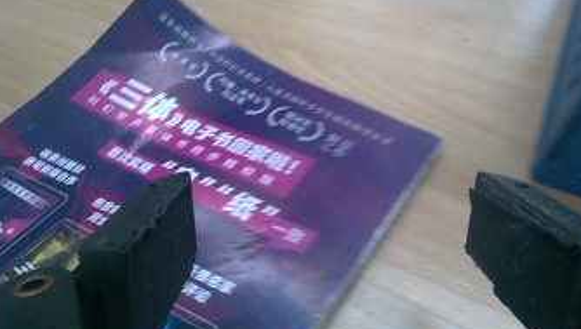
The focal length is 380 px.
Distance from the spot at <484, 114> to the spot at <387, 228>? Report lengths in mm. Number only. 82
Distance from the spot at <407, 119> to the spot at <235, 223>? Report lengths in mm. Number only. 99
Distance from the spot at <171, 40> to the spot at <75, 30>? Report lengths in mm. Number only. 115
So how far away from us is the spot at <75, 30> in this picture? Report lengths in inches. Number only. 10.9
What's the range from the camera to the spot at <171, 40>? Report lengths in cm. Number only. 21.2
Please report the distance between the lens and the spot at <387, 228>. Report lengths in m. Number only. 0.152
